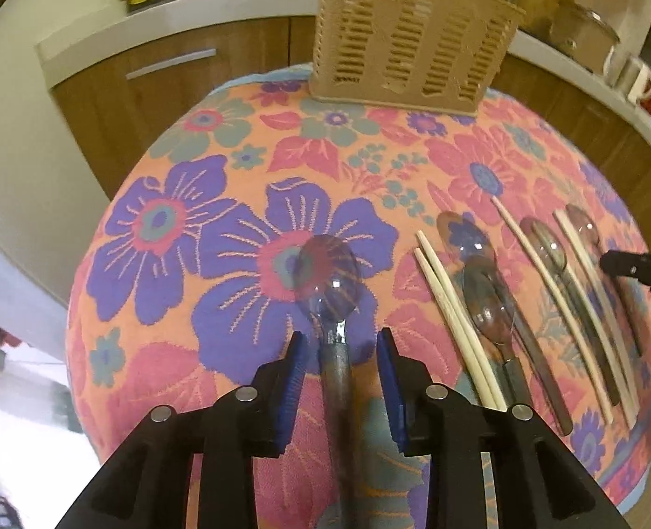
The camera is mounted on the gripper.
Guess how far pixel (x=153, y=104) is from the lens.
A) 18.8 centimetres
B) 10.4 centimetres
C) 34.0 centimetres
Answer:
C
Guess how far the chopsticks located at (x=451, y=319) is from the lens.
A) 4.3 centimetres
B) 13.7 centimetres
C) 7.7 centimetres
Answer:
B
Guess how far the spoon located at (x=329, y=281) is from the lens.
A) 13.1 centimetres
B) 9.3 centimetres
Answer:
A
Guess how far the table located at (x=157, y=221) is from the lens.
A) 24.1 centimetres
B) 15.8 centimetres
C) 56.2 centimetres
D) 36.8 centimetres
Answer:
B
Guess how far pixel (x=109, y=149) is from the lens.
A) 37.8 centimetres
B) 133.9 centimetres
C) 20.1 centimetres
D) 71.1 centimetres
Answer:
A
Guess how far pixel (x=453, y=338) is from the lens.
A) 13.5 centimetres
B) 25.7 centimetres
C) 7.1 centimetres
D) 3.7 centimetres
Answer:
A
